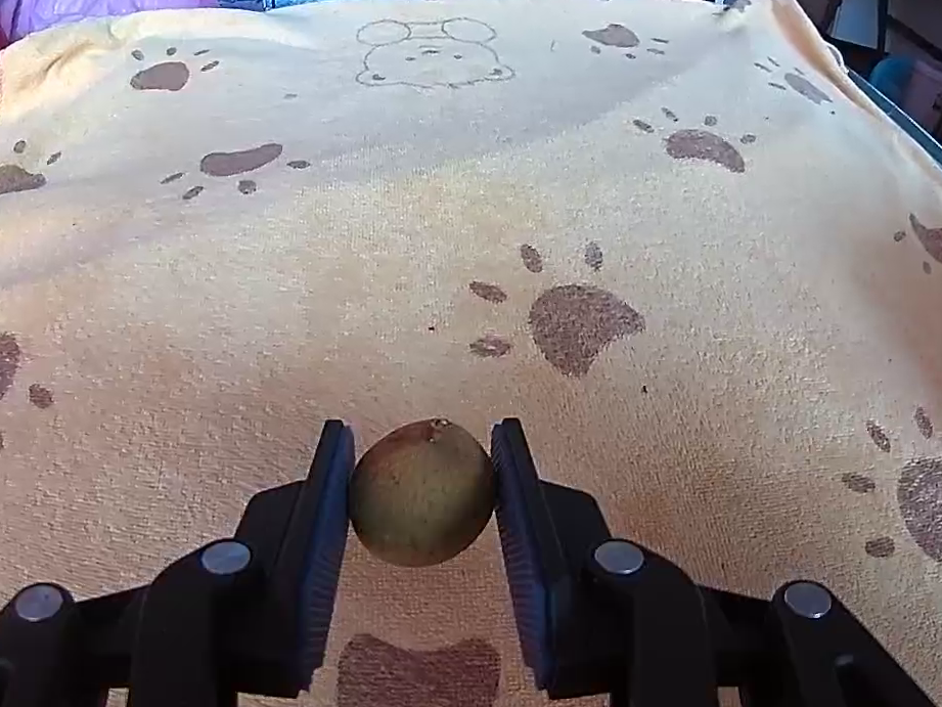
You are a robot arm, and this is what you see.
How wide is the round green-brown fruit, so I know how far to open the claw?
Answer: About 0.028 metres
